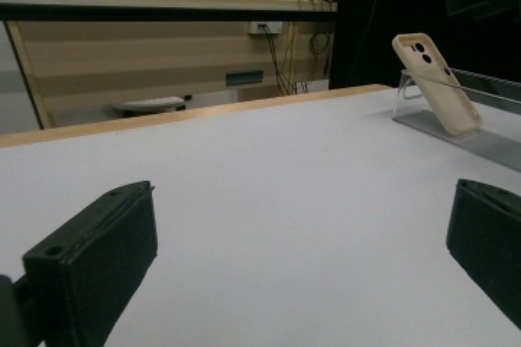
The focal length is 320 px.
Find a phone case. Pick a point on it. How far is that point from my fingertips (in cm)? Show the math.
Where the fingertips would meet: at (294, 194), depth ≈ 11.4 cm
Phone case: at (417, 52), depth ≈ 47.7 cm
Ahead = object depth - fingertip depth = 47.7 - 11.4 = 36.3 cm
Right of the fingertips ≈ 21.8 cm
Down from the fingertips ≈ -19.2 cm
Straight-line distance = √(ahead² + right² + down²) = √(36.3² + 21.8² + (-19.2)²) = 46.5 cm
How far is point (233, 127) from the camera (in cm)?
42.0
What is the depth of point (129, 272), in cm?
7.7
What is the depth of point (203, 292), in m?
0.191
